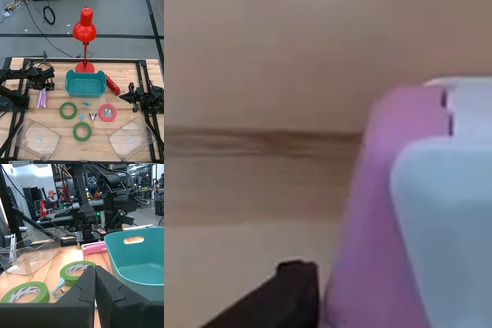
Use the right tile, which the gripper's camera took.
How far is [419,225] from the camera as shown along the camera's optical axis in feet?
0.262

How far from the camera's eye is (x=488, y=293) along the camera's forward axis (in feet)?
0.261

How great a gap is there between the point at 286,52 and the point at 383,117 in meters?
0.023

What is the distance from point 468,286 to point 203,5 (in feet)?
0.182

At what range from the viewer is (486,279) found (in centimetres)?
7.9

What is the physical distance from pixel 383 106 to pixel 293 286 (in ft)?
0.086

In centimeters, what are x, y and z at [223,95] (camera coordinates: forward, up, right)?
(11.1, 1.0, -1.5)

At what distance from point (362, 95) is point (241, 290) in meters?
0.040

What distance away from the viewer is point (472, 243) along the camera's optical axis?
7.9 centimetres

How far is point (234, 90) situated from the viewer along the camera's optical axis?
11.0 centimetres

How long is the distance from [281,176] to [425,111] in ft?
0.104

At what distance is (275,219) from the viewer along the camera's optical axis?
0.385 feet

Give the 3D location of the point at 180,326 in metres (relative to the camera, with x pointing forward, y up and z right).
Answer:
(0.127, -0.028, -0.024)

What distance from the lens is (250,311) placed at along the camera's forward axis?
0.089 metres

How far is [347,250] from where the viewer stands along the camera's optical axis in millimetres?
87

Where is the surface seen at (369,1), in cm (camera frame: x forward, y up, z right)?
(10.3, 2.3, 0.6)

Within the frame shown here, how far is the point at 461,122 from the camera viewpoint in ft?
0.282
